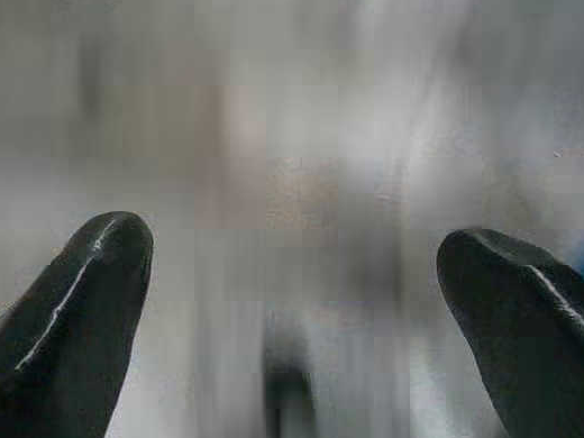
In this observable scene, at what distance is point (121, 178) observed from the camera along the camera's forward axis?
808mm

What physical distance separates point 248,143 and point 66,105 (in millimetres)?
347

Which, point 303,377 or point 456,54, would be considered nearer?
point 303,377

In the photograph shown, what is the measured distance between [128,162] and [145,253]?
766 mm

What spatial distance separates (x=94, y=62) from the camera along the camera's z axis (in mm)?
825

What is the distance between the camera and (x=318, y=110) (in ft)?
2.66

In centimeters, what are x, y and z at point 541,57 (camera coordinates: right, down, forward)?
(46.3, -29.9, 86.2)

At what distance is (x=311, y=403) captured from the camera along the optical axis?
0.66 m

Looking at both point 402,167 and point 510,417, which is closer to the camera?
point 510,417

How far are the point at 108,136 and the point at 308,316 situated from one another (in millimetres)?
479

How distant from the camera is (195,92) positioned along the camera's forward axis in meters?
0.82

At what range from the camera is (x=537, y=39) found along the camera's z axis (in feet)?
2.84

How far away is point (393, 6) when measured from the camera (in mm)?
834

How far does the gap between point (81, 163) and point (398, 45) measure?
0.61 meters

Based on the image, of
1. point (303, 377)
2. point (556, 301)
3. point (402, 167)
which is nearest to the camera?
point (556, 301)

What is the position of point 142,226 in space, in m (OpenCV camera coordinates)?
(-0.033, 0.002, 0.101)

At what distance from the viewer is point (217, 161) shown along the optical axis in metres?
0.81

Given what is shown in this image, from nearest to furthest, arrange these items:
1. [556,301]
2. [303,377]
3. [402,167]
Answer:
1. [556,301]
2. [303,377]
3. [402,167]

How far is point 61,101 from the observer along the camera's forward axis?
81.9 cm

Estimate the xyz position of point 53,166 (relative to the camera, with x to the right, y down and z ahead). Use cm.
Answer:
(-43.4, -9.5, 81.1)

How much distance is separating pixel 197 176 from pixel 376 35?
41.1 centimetres

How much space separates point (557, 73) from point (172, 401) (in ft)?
2.87
